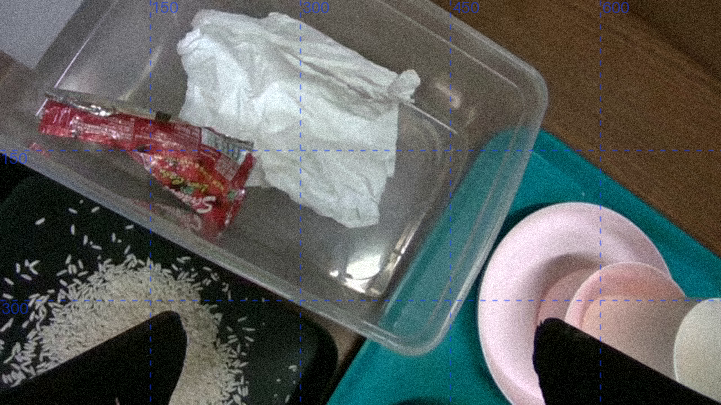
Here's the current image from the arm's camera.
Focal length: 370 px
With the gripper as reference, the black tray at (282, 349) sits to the left.
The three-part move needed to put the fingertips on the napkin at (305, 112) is 4.2 centimetres to the left, 1.3 centimetres up and 20.4 centimetres forward.
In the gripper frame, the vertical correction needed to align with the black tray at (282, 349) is 14.9 centimetres down.
